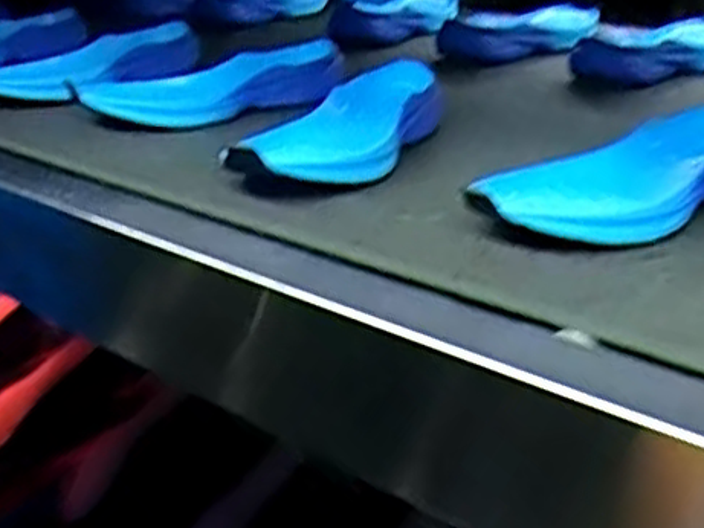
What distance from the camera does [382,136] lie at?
657 mm

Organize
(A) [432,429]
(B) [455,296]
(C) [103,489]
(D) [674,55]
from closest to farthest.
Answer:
(B) [455,296] → (A) [432,429] → (D) [674,55] → (C) [103,489]

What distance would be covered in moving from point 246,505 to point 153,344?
303 millimetres

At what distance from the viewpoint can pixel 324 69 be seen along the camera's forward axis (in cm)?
83.4

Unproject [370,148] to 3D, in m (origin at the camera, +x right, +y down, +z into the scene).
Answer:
(0.013, -0.080, 0.644)

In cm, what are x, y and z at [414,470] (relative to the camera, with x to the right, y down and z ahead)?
(4.0, 13.3, 60.1)

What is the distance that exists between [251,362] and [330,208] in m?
0.67

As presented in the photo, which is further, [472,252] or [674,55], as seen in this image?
[674,55]

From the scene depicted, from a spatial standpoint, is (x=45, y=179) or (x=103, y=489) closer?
(x=45, y=179)

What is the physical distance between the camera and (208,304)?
3.835ft

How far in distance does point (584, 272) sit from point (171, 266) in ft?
2.38

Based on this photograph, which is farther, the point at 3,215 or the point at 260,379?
the point at 260,379

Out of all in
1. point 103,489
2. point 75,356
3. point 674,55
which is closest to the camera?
point 674,55

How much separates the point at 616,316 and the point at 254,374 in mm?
826

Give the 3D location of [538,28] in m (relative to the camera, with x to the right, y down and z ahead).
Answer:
(0.198, -0.251, 0.983)

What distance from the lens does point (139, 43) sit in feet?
2.84

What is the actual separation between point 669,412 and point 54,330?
2.982ft

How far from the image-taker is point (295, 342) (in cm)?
123.5

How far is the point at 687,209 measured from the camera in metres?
0.54

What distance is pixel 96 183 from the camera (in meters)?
0.65

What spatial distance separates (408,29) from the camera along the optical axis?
41.79 inches

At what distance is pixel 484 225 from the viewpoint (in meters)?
0.54

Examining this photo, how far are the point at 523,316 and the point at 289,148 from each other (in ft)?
0.75
